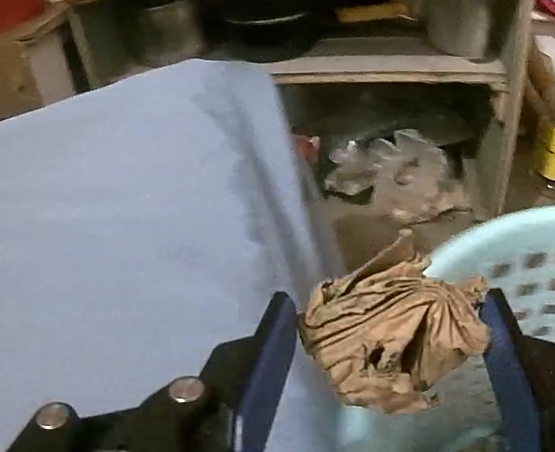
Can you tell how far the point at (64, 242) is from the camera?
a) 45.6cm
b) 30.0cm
b) 30.0cm

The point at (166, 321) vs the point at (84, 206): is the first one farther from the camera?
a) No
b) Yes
a) No

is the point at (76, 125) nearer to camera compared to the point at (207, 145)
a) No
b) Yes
a) No

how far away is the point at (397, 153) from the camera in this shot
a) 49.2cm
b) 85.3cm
b) 85.3cm

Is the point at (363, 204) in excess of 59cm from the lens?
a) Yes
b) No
a) Yes

